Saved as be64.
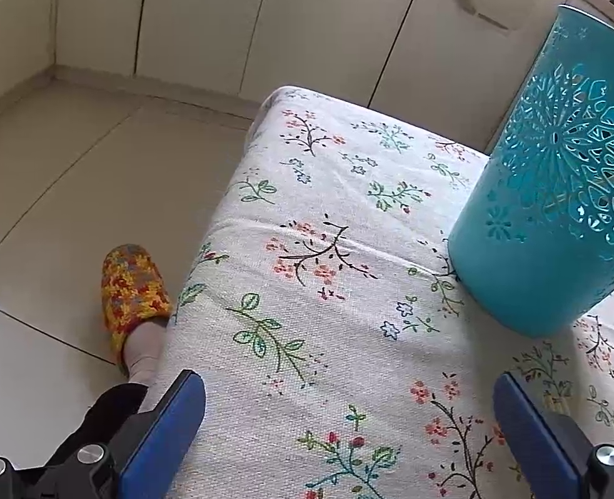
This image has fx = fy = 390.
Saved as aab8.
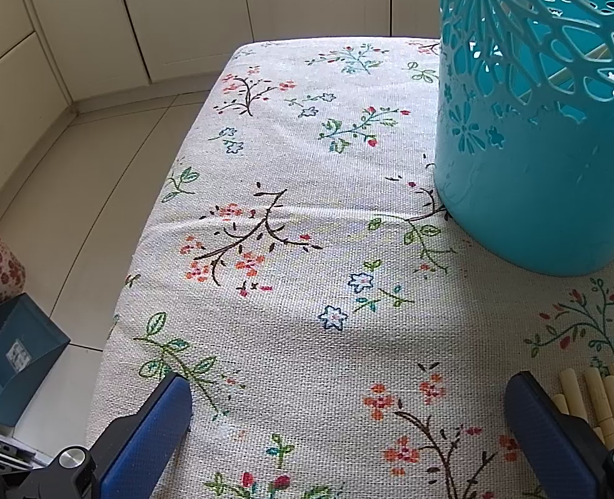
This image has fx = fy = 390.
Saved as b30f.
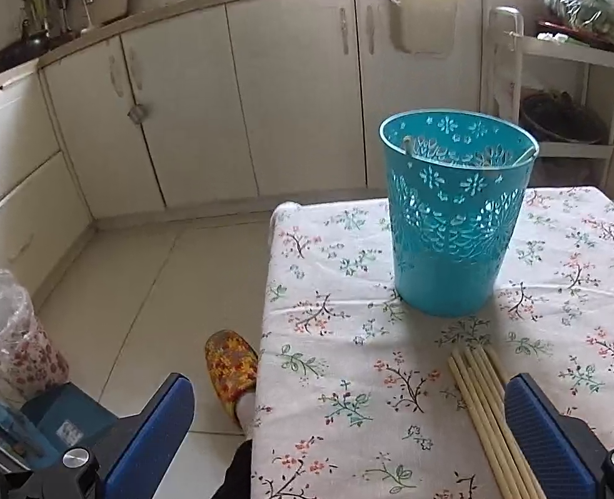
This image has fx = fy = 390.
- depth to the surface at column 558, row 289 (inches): 14.3
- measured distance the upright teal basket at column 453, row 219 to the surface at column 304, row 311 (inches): 7.0
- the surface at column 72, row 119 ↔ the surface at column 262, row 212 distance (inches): 34.8
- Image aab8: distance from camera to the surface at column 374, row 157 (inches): 7.5
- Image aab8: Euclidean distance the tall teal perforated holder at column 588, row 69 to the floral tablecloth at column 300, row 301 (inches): 4.8
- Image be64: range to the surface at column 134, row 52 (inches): 39.0
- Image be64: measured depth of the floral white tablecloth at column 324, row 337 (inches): 6.1
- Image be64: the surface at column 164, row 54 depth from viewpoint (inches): 38.8
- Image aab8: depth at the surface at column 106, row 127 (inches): 48.2
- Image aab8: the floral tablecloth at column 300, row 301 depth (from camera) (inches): 5.6
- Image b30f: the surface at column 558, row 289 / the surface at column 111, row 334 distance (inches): 46.3
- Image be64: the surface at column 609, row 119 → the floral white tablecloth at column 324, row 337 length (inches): 5.9
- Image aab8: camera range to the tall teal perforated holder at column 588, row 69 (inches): 2.7
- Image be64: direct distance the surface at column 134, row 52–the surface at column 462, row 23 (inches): 36.8
